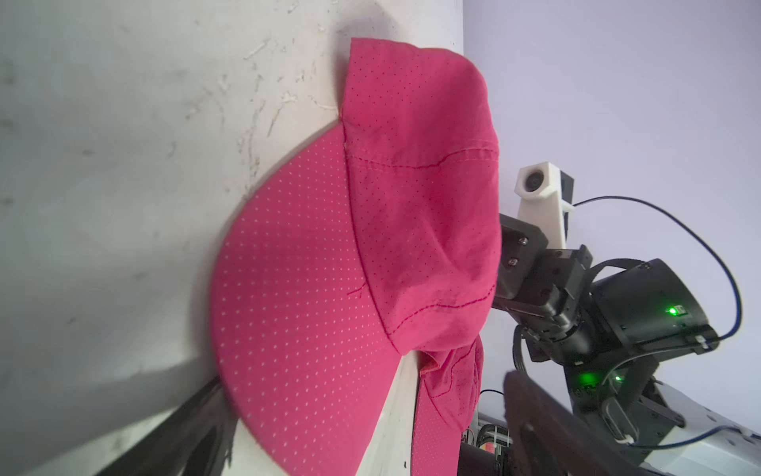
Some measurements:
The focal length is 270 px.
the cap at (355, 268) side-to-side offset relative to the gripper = Left: 0.4 inches
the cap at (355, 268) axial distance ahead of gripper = 2.1 inches
